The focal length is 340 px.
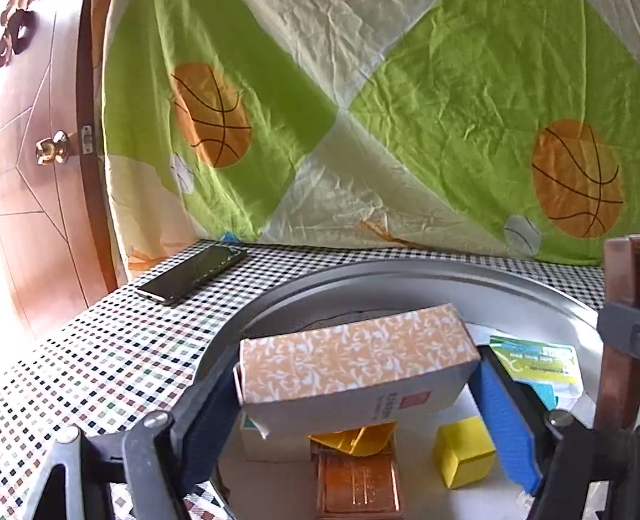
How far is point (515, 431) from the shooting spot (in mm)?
68

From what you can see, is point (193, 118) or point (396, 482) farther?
point (193, 118)

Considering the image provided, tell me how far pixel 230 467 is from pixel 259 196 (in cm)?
36.9

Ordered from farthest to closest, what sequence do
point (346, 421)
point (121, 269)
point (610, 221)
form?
point (121, 269)
point (610, 221)
point (346, 421)

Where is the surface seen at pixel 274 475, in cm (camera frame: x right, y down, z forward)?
(-2.9, 12.0, 16.2)

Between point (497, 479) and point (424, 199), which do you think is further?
point (424, 199)

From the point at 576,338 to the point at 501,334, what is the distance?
74 mm

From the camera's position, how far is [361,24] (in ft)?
1.11

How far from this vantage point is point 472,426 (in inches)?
6.03

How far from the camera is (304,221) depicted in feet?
1.56

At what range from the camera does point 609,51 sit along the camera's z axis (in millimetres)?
247

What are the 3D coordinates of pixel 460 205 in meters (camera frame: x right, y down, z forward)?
(0.184, -0.072, 0.417)

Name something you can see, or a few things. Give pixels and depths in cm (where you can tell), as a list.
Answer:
- yellow cube (464,453): 13.8 cm
- long orange-and-white patterned box (358,364): 9.8 cm
- basketball-print sheet (451,75): 33.7 cm
- comb (622,390): 9.3 cm
- black phone (190,273): 42.4 cm
- wooden door (34,149)

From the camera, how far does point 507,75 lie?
31.2 cm

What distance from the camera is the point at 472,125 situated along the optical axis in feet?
1.16

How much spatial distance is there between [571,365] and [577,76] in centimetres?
34.7

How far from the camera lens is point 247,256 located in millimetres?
482

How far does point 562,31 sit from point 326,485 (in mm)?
504
